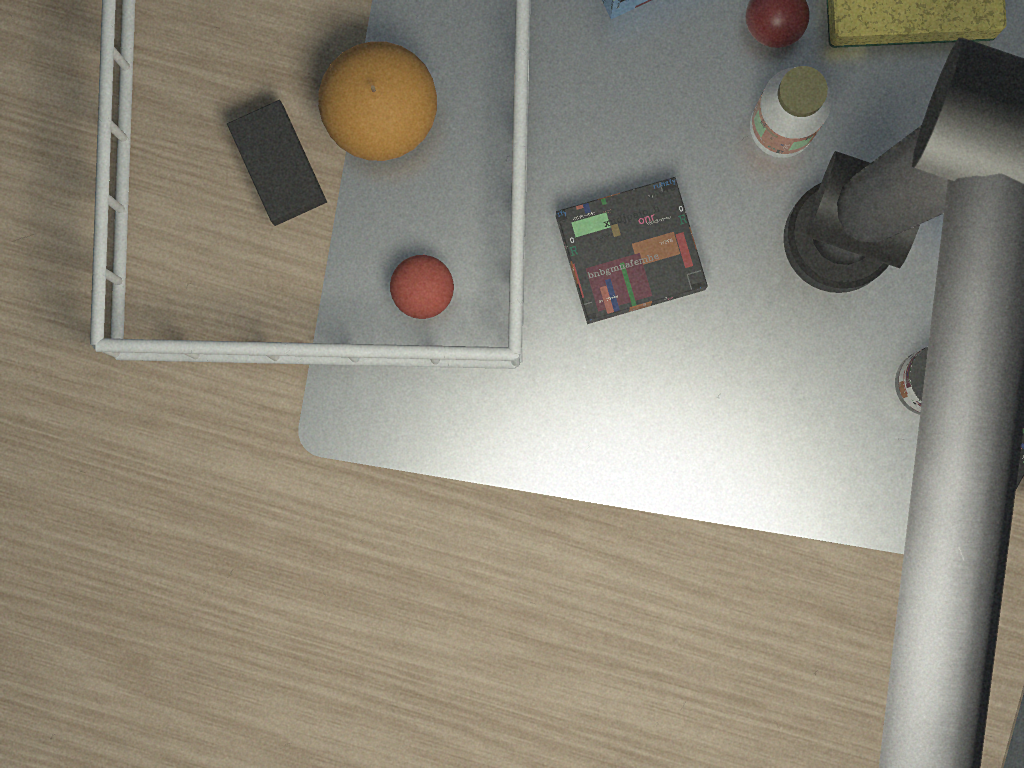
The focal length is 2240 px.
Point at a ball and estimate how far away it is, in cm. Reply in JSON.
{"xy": [777, 21], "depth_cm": 148.7}
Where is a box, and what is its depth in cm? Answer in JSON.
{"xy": [276, 162], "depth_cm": 150.1}
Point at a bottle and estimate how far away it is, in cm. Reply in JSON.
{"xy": [790, 111], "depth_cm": 140.6}
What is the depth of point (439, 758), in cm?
149.9
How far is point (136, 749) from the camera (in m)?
1.502
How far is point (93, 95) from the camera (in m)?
1.533
